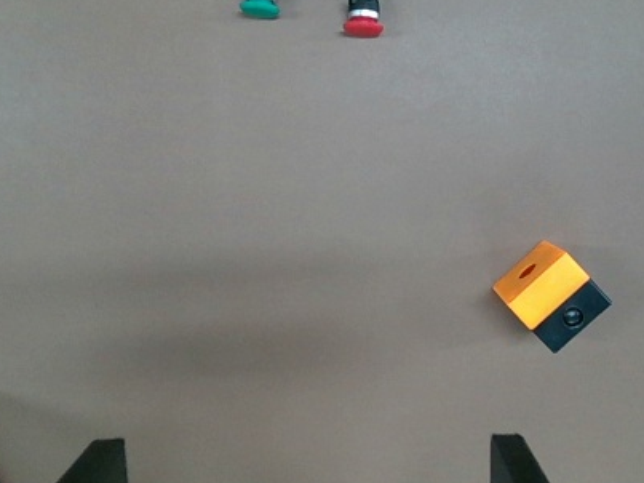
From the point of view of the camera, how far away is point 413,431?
66.7 cm

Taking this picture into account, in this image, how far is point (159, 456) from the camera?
2.273ft

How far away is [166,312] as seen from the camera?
66.6 centimetres

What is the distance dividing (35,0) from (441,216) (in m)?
0.46

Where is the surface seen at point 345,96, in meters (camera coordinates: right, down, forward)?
(0.024, -0.145, 0.616)

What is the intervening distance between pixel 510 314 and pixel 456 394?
0.339ft

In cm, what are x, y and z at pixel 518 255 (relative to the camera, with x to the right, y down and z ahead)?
(20.2, 1.4, 62.8)

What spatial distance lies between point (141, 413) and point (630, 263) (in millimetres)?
542

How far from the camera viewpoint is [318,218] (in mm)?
638

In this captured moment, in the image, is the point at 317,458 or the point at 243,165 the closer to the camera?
the point at 243,165

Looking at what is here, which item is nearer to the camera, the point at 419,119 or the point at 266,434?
the point at 419,119

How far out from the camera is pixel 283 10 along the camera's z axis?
60.7cm

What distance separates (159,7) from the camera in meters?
0.62

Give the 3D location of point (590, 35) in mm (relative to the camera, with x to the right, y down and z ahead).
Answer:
(264, -202, 588)

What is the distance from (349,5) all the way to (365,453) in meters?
0.47

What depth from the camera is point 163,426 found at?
0.69 m

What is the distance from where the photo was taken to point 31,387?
0.69m

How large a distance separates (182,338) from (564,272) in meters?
0.39

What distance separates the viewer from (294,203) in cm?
63.7

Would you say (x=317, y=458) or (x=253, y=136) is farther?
(x=317, y=458)

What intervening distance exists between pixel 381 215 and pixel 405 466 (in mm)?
276
